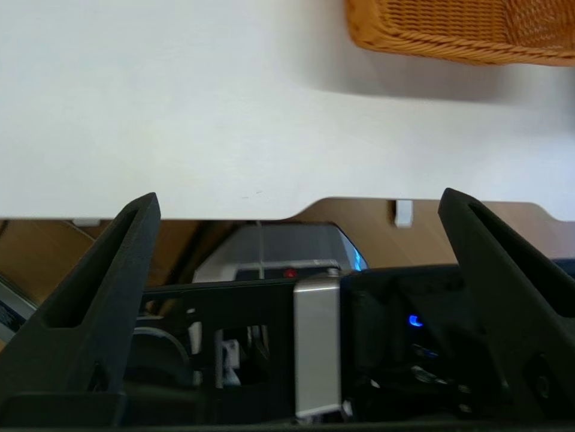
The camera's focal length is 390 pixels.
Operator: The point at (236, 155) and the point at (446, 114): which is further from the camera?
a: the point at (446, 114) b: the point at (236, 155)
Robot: a: the point at (446, 114)
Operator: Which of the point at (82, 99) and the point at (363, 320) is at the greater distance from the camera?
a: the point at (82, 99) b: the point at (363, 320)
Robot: b: the point at (363, 320)
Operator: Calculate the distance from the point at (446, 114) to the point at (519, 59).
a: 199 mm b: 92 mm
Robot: b: 92 mm
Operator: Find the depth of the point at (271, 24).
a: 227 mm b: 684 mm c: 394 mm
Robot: c: 394 mm
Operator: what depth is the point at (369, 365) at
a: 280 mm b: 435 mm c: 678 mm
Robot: b: 435 mm
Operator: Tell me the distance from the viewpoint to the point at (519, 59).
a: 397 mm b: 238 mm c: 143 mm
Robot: a: 397 mm
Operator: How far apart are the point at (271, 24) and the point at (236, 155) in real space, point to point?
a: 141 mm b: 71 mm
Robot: a: 141 mm
